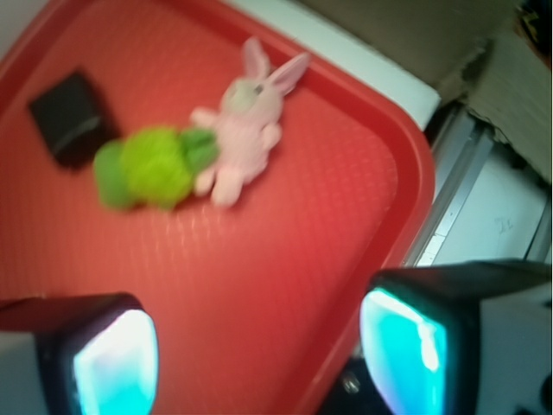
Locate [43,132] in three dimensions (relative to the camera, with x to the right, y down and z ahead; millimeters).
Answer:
(-131, -47, 161)

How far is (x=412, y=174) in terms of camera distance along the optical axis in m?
0.177

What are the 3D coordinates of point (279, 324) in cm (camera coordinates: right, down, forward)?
(1.1, 7.1, 17.7)

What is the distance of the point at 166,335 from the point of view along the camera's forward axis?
174mm

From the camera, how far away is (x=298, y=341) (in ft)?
0.580

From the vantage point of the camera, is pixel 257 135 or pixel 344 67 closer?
pixel 257 135

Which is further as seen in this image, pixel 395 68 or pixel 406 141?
pixel 395 68

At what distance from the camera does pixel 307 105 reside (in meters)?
0.191

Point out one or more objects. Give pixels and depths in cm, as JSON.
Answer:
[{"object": "pink bunny", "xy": [246, 121], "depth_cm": 15.5}, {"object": "green plush", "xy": [151, 169], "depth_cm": 14.3}]

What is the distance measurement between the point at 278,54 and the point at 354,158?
84 mm

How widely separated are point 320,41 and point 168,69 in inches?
4.32

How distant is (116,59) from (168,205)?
0.119 metres

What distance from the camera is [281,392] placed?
17.3 centimetres

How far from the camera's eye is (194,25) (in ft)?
0.639

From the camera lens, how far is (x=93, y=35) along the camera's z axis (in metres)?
0.192

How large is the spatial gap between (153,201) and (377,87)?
0.171 m

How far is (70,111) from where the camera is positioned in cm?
16.3
